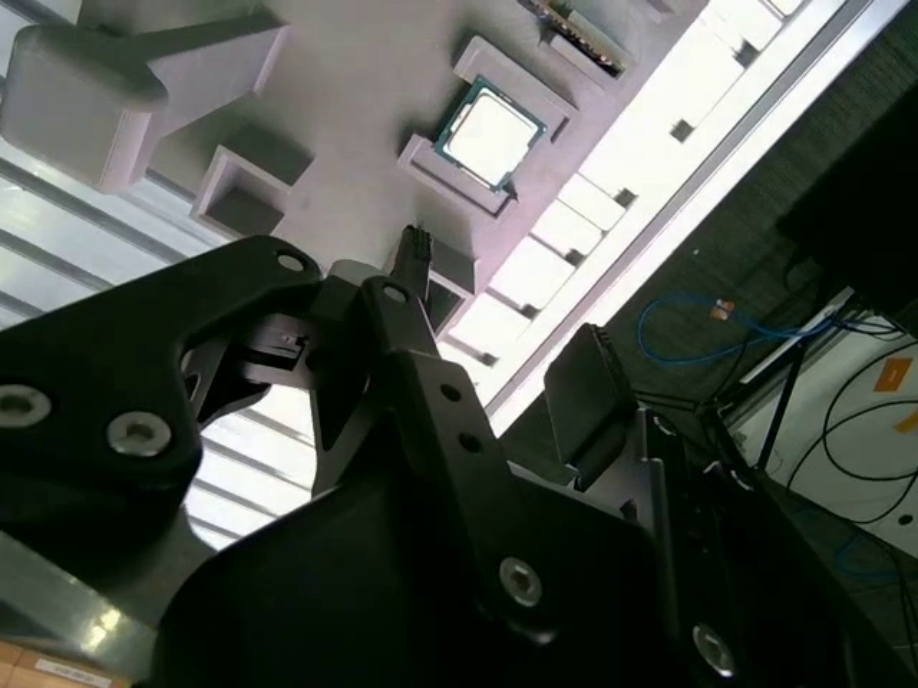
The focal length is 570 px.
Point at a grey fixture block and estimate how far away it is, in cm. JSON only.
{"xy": [256, 171], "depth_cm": 23.5}
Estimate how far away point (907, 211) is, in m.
1.002
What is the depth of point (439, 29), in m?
0.240
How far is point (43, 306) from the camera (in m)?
0.322
